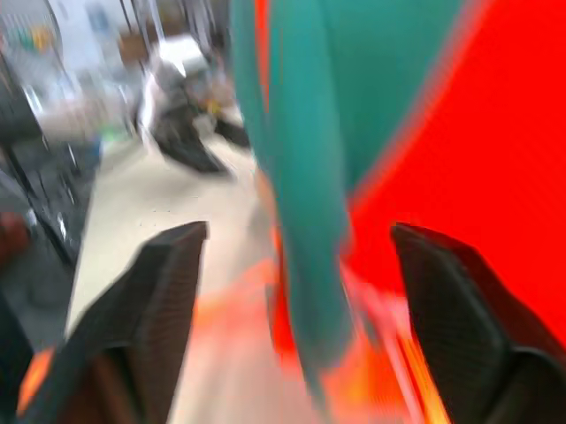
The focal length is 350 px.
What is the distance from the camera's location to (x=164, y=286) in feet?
0.22

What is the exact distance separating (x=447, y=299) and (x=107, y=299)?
6.6cm

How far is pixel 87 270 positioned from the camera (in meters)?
0.34

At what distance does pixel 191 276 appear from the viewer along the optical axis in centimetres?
8.7

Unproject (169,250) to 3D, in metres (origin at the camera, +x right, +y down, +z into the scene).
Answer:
(-0.024, 0.008, 0.076)

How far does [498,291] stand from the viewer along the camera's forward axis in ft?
0.21

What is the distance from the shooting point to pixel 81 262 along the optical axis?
1.150 ft

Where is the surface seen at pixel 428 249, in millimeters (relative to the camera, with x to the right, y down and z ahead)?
(33, 8, 78)

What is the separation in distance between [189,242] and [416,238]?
56 mm

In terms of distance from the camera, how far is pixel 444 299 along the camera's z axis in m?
0.07

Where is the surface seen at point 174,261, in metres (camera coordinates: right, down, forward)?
(-0.022, 0.011, 0.074)

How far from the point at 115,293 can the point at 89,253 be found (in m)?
0.34

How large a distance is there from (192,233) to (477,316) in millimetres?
66

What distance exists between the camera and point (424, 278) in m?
0.08

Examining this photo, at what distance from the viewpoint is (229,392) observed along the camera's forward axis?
0.22 m

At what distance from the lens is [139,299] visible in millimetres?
63
